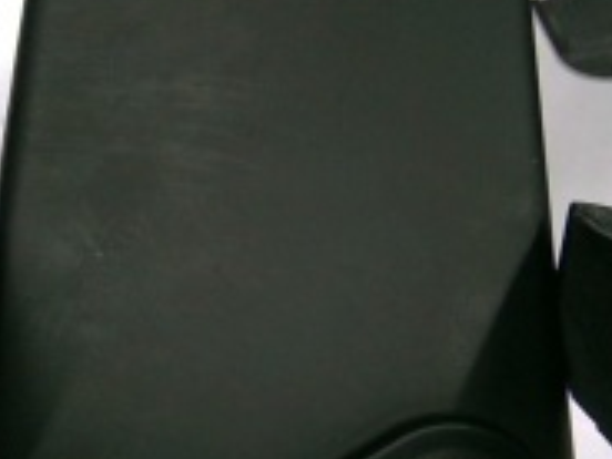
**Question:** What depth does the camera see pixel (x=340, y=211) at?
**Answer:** ~9.2cm

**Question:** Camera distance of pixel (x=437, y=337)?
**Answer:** ~9.0cm

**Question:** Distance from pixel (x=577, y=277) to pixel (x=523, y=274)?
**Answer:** ~0.7cm

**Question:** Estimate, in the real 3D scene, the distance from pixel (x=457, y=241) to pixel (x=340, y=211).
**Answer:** ~1.5cm

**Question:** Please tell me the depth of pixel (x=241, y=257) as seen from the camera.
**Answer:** ~8.8cm

